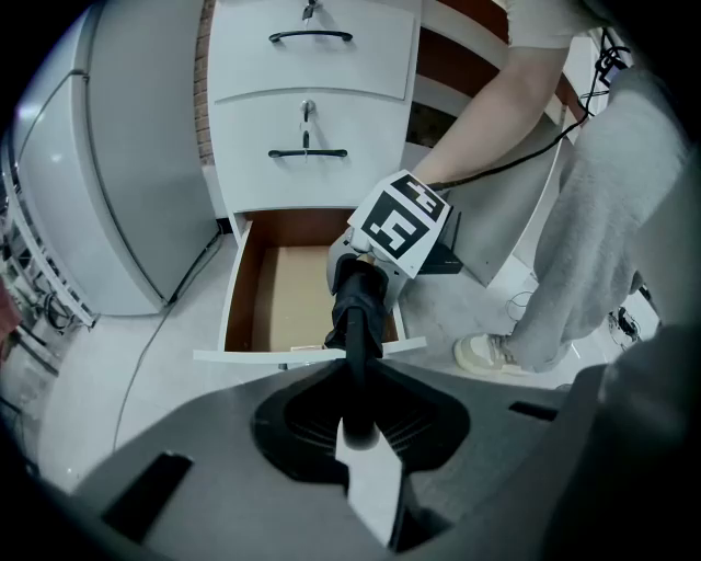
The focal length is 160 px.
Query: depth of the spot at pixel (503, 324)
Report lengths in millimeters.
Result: 476 mm
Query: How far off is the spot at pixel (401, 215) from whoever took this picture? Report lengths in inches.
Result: 5.3 in
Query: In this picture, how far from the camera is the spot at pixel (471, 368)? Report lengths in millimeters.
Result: 349 mm
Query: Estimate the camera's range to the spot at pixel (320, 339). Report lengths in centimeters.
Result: 32.5 cm
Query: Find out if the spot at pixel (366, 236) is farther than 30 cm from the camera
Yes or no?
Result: no
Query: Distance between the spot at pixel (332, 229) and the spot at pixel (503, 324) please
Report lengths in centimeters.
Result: 68.1 cm
